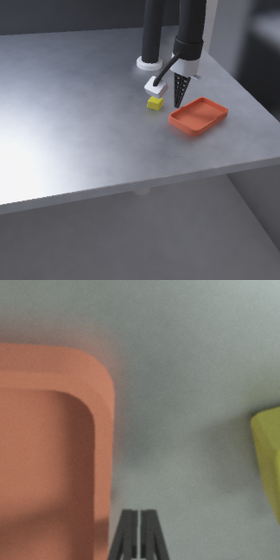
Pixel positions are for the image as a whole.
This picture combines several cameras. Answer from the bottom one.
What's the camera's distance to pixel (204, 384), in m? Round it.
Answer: About 0.13 metres from the camera.
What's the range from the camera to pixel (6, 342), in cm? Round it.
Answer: Its depth is about 12 centimetres.
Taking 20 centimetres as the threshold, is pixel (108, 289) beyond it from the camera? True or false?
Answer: false
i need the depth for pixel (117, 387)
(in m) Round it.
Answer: Maybe 0.13 metres.
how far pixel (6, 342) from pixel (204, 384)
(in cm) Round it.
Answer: About 6 centimetres, straight-line.
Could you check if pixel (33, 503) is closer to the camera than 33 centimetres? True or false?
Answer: true
